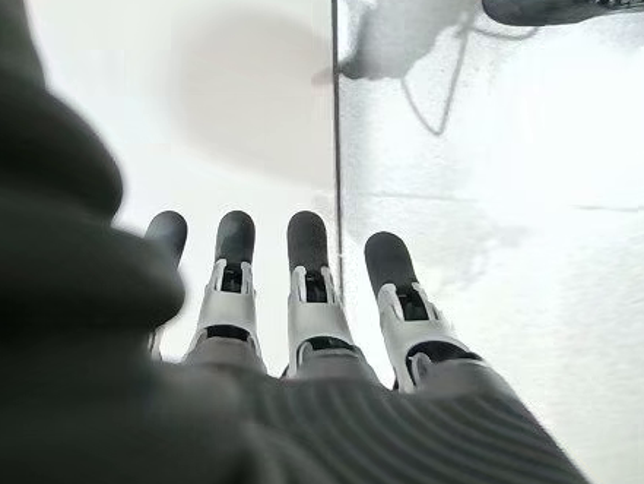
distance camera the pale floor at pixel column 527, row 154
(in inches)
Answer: 20.6 in
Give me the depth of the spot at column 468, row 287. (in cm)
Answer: 57.9 cm
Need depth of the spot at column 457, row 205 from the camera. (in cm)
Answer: 55.4 cm
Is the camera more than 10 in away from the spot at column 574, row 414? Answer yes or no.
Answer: Yes
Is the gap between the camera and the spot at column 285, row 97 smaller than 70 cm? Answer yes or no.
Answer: Yes
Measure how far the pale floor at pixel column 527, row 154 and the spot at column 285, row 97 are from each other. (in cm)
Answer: 28.8 cm
